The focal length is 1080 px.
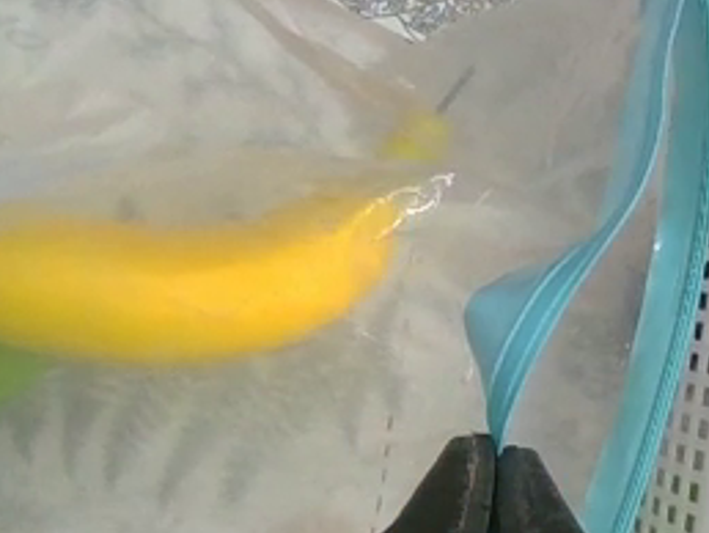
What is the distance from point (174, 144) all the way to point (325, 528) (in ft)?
0.45

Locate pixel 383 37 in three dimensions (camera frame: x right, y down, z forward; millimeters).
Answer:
(11, -77, 373)

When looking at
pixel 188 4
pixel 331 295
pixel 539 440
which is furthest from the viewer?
pixel 539 440

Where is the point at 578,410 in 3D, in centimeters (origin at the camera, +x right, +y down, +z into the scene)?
(8.5, 5.4, 39.8)

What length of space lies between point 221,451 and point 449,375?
3.36 inches

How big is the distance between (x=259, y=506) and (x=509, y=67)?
0.18 metres

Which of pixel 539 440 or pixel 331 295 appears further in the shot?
pixel 539 440

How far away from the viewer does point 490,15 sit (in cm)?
38.7

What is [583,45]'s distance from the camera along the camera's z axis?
0.39 meters

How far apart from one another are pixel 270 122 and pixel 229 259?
96 millimetres

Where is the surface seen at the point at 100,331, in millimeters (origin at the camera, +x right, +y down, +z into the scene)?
(-59, 16, 263)

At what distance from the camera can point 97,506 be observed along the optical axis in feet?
1.12

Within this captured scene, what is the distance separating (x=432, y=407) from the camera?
38.4 cm

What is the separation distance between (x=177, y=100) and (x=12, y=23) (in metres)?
0.05

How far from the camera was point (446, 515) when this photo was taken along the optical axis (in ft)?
0.36

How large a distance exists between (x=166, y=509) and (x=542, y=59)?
20.2 cm

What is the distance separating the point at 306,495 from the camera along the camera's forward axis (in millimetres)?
368

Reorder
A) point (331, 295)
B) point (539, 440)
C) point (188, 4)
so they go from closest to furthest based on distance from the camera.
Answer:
point (331, 295) → point (188, 4) → point (539, 440)

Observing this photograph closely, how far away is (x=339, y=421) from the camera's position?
37.1 cm

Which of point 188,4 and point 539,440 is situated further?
point 539,440

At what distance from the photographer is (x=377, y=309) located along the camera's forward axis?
0.38 meters

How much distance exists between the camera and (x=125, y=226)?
0.27 meters
